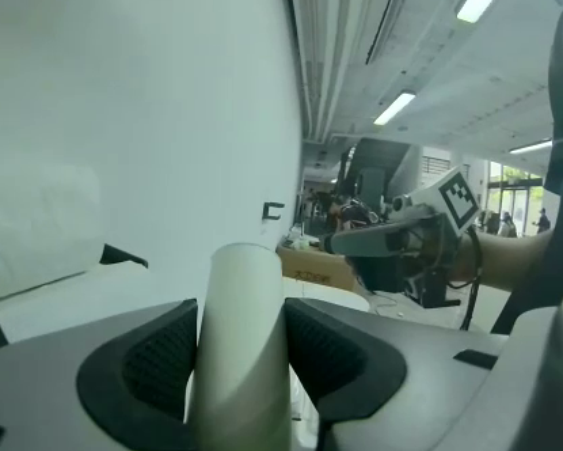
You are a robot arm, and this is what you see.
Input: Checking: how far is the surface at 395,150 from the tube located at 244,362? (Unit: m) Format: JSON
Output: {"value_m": 7.063}
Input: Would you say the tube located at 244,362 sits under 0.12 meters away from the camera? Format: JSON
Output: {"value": true}
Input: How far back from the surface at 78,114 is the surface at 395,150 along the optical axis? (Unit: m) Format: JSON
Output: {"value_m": 5.655}
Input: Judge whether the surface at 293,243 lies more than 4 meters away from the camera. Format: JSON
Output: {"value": false}
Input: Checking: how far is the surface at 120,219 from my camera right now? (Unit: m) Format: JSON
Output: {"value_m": 0.215}
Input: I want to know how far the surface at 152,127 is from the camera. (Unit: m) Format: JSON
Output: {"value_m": 0.239}
